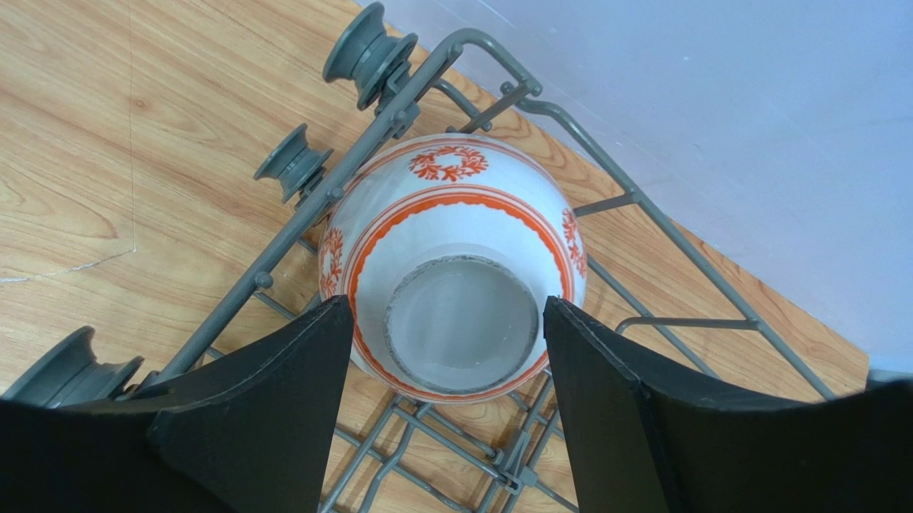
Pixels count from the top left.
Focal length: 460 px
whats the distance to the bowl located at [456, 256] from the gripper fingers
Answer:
Approximately 0.022 metres.
